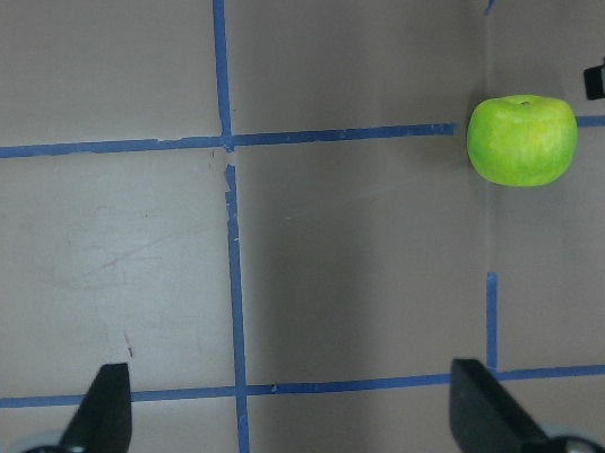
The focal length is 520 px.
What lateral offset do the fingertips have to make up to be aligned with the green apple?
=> right 7.8 inches
